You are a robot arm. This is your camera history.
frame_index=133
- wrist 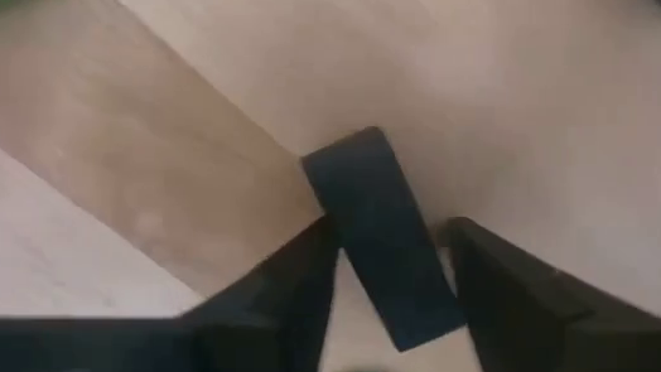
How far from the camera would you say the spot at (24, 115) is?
8.8 centimetres.

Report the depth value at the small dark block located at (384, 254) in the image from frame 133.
8.8 centimetres.

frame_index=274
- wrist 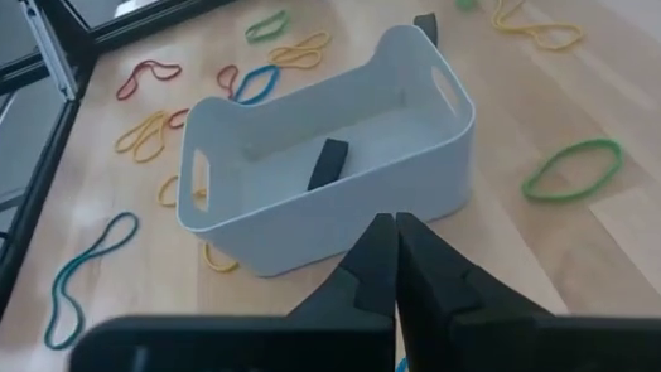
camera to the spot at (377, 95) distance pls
35.7 centimetres.

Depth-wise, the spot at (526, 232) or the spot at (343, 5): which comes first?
The spot at (526, 232).

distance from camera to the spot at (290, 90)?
44.6 centimetres.

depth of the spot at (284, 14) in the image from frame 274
55.8 centimetres.

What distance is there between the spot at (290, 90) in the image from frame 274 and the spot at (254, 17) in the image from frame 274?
20.2 centimetres.

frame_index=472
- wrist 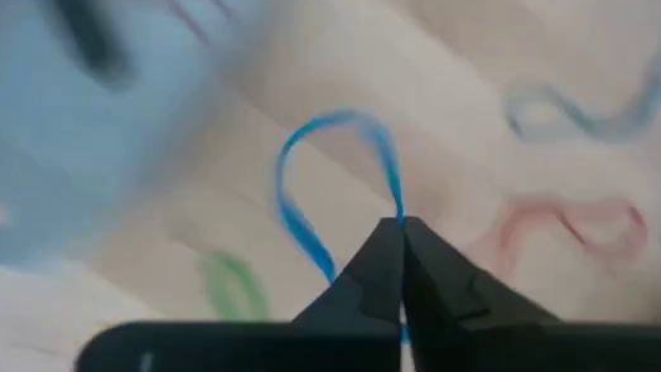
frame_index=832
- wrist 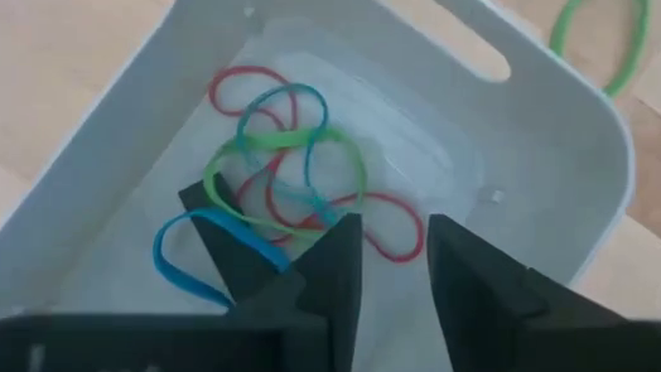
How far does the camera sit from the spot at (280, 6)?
16.6 centimetres.

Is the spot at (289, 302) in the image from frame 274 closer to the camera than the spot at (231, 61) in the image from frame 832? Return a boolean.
False

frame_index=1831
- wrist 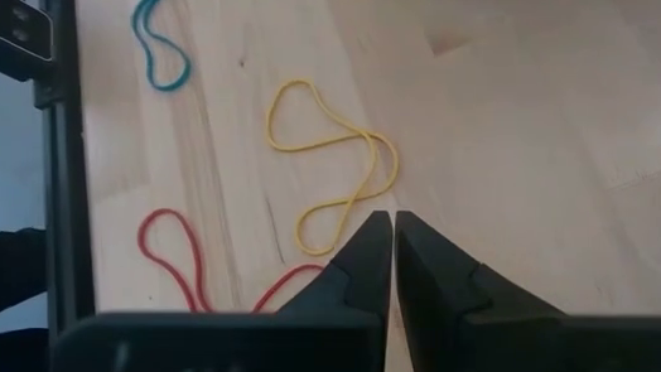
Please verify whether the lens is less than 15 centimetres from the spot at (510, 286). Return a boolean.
True

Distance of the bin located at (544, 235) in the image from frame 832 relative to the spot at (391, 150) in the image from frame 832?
7.4 centimetres.

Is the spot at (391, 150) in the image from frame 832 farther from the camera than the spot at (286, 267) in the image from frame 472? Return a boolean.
False

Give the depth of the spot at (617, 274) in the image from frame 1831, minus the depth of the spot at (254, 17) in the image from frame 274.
-40.6 centimetres.

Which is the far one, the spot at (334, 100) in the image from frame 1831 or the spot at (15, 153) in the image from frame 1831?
The spot at (15, 153) in the image from frame 1831.

